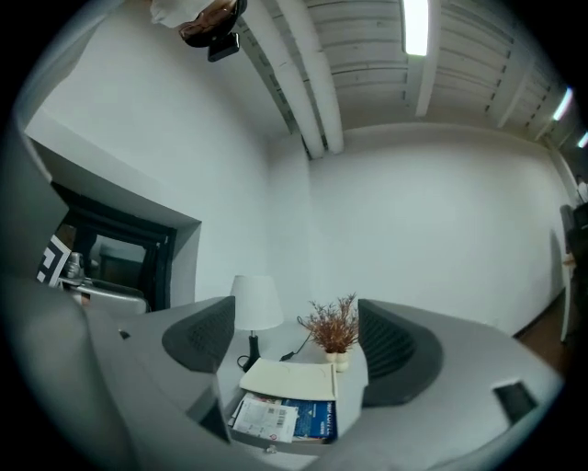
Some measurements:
The surface at (286, 223) is how far from the surface at (363, 181)? A rough figure will do. Tell me briefly.
Answer:
approx 82 cm
Which is farther out, the surface at (382, 171) or the surface at (278, 136)? Tell me briefly.
Answer:
The farther one is the surface at (278, 136).
The surface at (232, 242) vs the surface at (312, 246), which is nearer the lens? Tell me briefly.
Answer:
The closer one is the surface at (232, 242).
what is distance of the surface at (286, 223) to the camera
A rough figure will do. Tell me briefly.
Answer:
The camera is 114 cm from the surface at (286, 223).
Find out if the surface at (363, 181) is farther than 80 cm from the camera
(yes/no)
Answer:
yes
Depth of the surface at (365, 208) from the viewer? A rough figure will do. Tell me briefly.
Answer:
Its depth is about 113 cm.
distance from the surface at (232, 242) to the surface at (365, 208)? A rough figure will do. Tell me briefly.
Answer:
About 108 cm.
